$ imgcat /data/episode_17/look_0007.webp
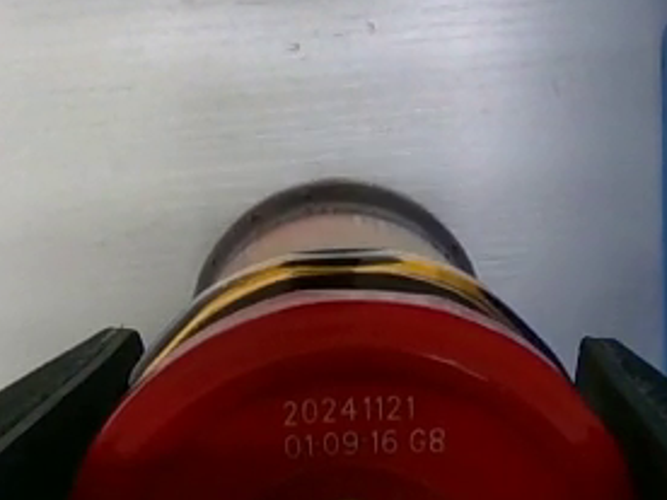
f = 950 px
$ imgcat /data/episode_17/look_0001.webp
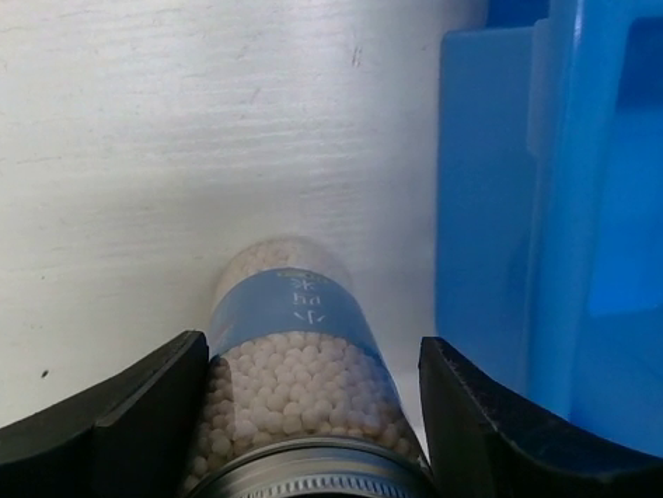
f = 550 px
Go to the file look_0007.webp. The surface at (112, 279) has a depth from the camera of 24 centimetres.
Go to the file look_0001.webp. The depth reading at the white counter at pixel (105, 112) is 20 centimetres.
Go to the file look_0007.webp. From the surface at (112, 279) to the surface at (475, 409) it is 16 centimetres.
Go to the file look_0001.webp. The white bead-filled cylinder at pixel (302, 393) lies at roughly 11 centimetres from the camera.
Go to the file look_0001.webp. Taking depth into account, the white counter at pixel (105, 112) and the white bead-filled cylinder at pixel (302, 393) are 14 centimetres apart.
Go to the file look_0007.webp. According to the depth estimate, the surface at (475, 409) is 10 centimetres from the camera.
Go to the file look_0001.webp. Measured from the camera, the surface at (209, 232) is 22 centimetres away.
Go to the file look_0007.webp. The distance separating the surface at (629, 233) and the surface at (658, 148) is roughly 2 centimetres.
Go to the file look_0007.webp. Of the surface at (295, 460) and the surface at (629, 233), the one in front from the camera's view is the surface at (295, 460).
